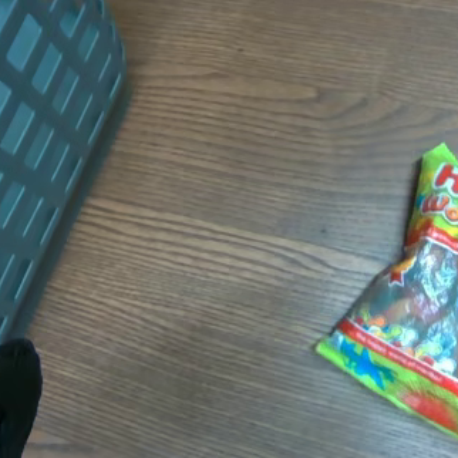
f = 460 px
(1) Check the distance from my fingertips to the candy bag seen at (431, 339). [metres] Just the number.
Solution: 0.193
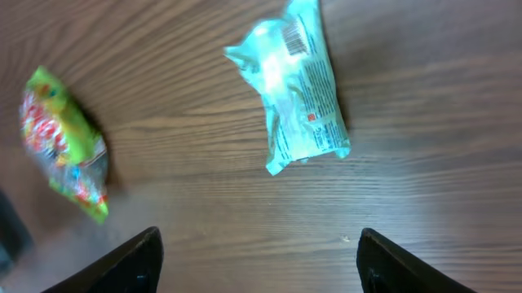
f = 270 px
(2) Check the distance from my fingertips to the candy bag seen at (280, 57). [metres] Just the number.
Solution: 0.140
